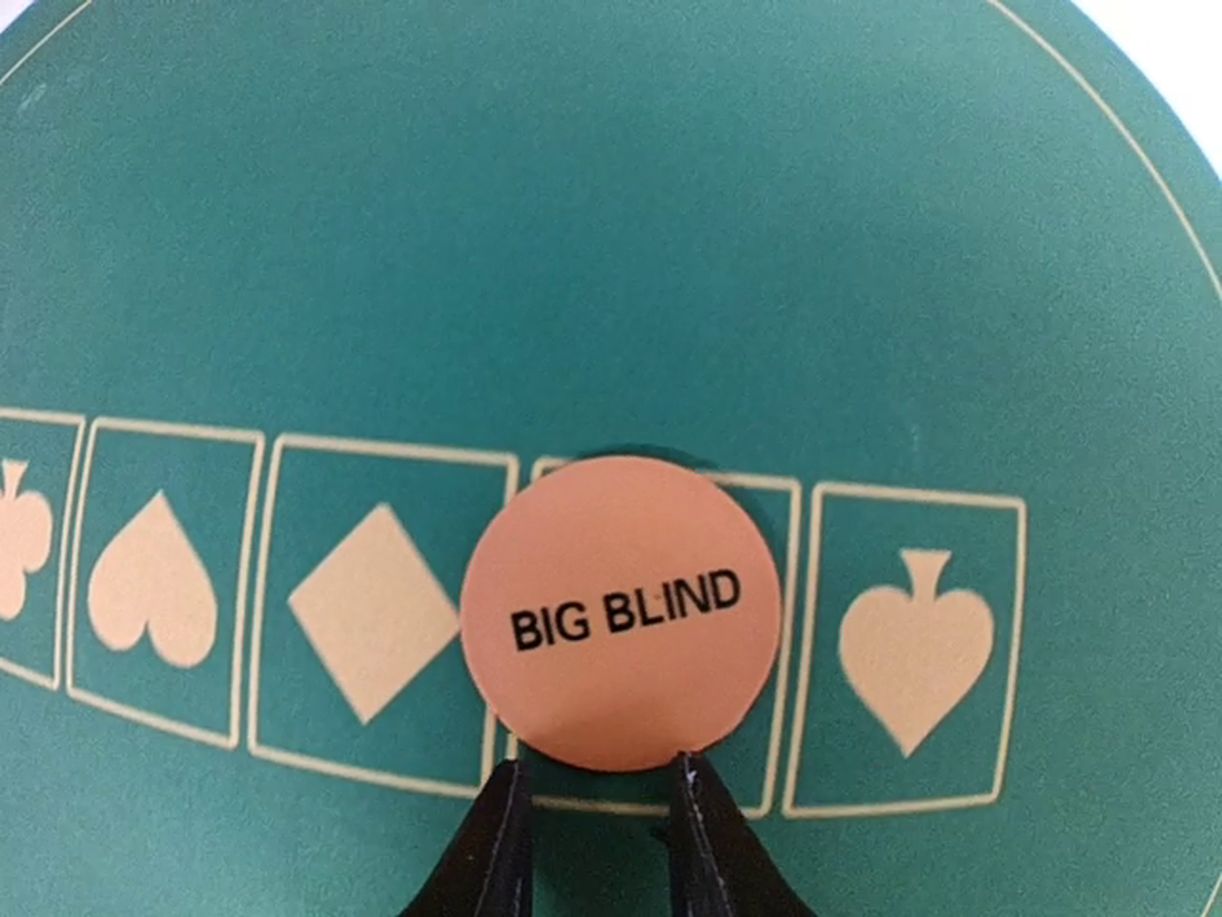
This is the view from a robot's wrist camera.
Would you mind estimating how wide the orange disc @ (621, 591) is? 0.048 meters
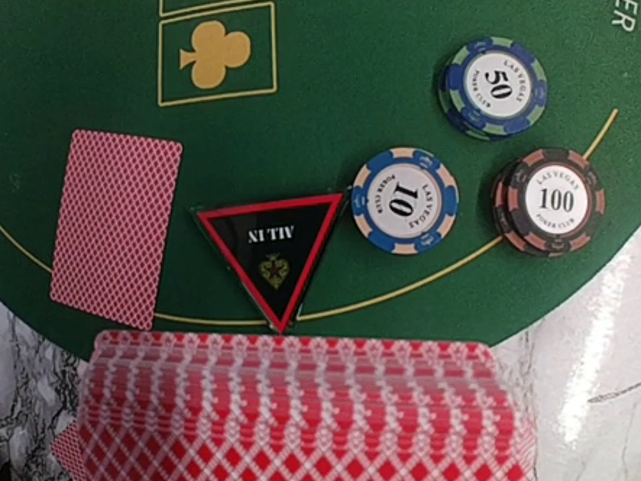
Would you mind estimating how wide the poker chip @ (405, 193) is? 0.040 meters
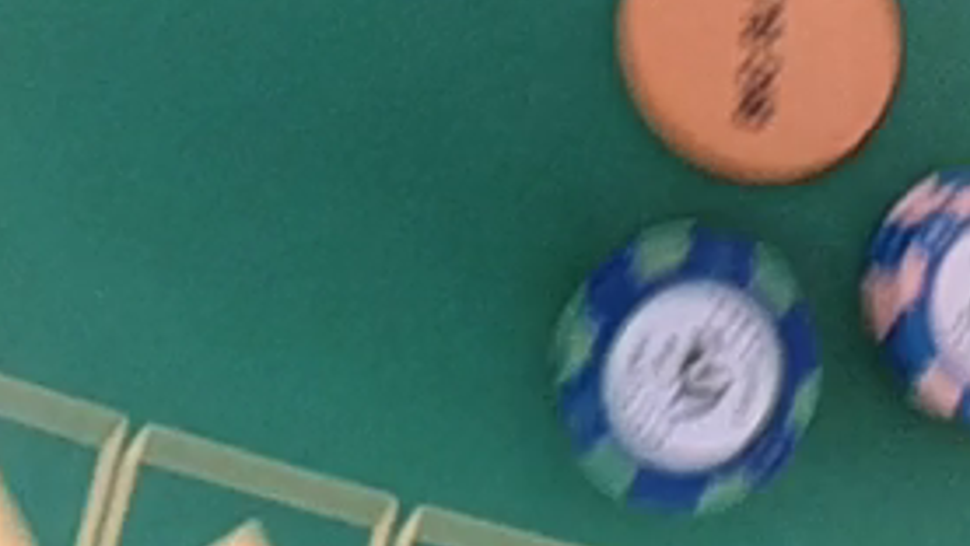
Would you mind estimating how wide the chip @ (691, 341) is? 0.041 meters
